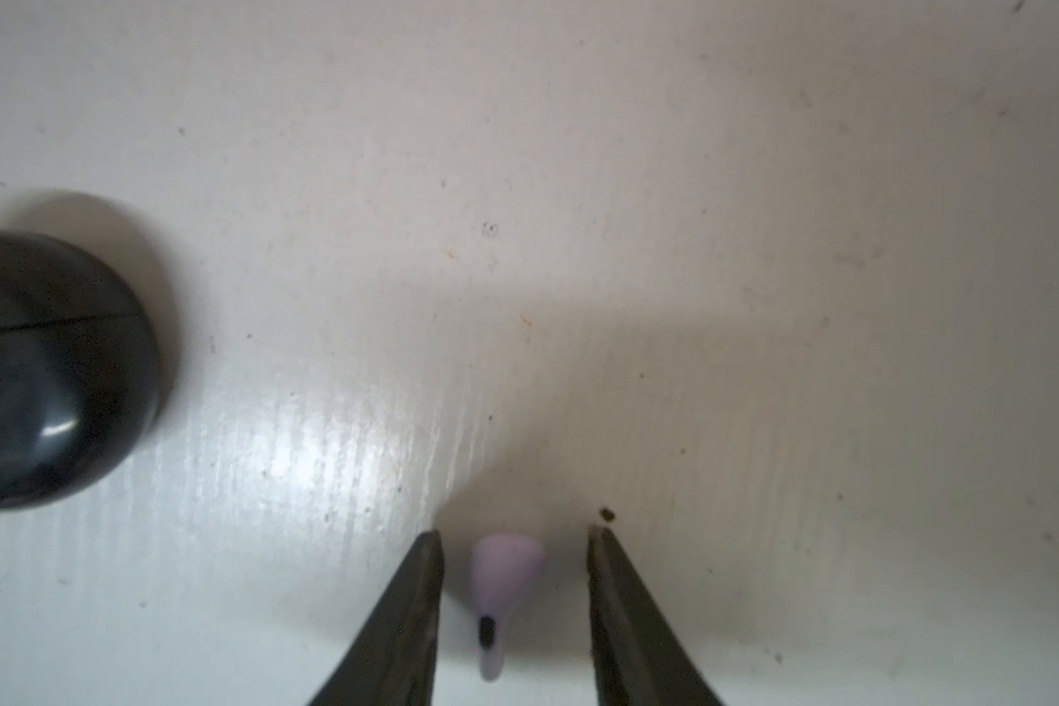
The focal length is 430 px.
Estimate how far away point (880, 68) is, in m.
0.088
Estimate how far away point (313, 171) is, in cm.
8.8
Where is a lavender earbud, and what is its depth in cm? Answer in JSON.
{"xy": [506, 575], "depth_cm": 9.6}
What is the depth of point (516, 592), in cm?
9.7
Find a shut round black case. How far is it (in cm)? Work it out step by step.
Position in the image: (14, 368)
Edge pixels: (23, 233), (23, 508)
Apparent size = 508 - 233 = 275 px
Real size: about 4.7 cm
Distance from the camera = focal length * real size / apparent size = 430 * 4.7 / 275 = 7.3 cm
